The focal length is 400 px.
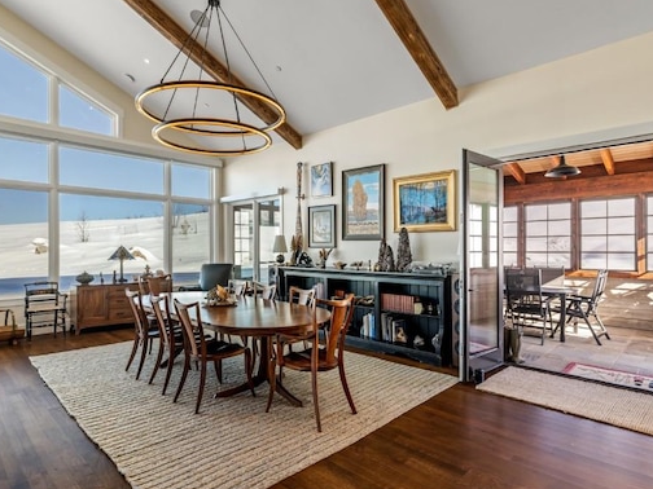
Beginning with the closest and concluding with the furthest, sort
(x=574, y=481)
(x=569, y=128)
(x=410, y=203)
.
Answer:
(x=574, y=481) → (x=569, y=128) → (x=410, y=203)

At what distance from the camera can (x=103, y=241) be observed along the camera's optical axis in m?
6.79

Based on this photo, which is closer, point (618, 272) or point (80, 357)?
point (80, 357)

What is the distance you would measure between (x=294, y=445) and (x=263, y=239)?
5.39m

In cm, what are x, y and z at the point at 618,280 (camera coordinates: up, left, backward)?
(-60, -489, -685)

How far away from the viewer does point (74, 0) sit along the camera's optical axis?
519cm

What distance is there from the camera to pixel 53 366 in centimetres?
433

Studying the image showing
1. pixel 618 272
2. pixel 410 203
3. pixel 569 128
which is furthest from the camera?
pixel 618 272

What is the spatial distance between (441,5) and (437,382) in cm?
365

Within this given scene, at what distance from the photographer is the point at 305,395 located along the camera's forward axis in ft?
11.6

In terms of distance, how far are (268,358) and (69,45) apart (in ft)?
20.1

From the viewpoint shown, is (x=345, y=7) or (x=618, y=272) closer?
(x=345, y=7)

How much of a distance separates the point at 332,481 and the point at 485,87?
4.33 metres

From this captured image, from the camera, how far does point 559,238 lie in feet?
25.1

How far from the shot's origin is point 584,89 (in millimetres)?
3937

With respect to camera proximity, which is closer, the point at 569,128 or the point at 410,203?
the point at 569,128

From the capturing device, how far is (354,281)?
219 inches

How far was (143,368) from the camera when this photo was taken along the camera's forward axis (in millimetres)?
4325

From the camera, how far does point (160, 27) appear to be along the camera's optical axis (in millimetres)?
4911

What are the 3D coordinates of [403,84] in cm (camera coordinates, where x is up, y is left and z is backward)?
(199, -95, -500)

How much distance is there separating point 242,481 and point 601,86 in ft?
14.7

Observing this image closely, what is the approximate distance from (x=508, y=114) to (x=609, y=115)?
3.07ft

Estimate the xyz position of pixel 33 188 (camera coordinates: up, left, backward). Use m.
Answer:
(0.87, 4.51, -6.03)
